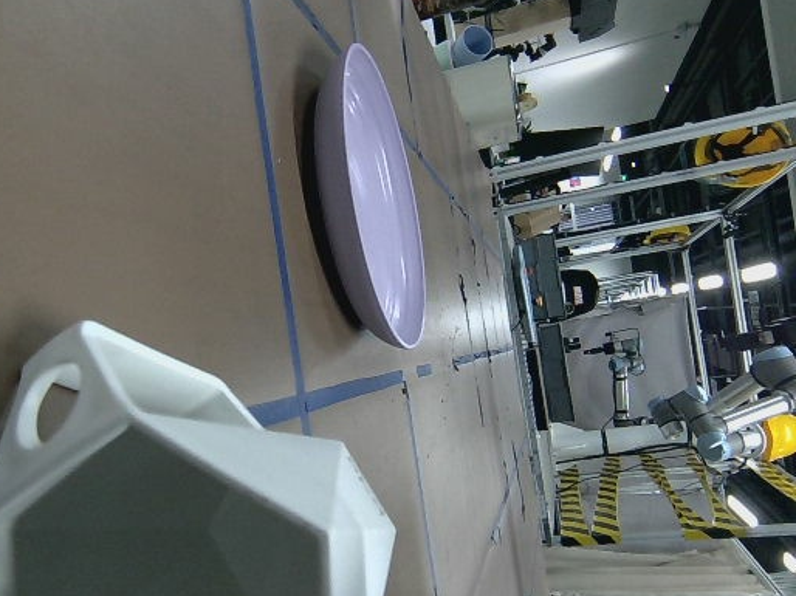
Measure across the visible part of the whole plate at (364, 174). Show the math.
Real size: about 17.2 cm
Edges: (339, 56), (397, 346)
Size in the image = sqrt((397 - 339)^2 + (346 - 56)^2) = 296 px
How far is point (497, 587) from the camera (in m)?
0.91
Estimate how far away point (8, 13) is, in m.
0.18
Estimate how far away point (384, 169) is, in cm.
54.6
